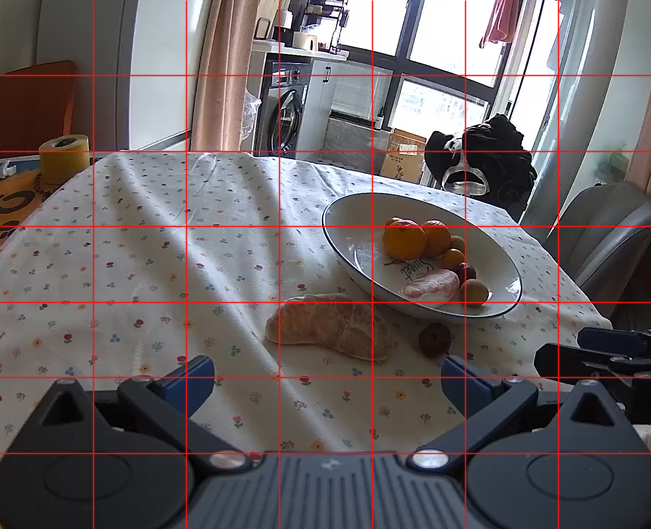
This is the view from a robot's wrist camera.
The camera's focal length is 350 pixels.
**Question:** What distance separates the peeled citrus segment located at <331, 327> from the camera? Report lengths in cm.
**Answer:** 24.2 cm

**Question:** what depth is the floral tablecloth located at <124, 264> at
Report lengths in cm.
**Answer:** 26.5 cm

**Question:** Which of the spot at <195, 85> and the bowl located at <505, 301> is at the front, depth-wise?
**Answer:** the bowl located at <505, 301>

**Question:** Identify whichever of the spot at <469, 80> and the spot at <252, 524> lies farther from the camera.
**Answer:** the spot at <469, 80>

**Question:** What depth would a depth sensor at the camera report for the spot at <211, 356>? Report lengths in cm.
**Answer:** 21.3 cm

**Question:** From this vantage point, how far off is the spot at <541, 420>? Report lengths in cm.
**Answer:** 7.5 cm

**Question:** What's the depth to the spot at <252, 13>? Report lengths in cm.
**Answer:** 100.8 cm

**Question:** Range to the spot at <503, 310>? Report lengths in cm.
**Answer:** 26.5 cm

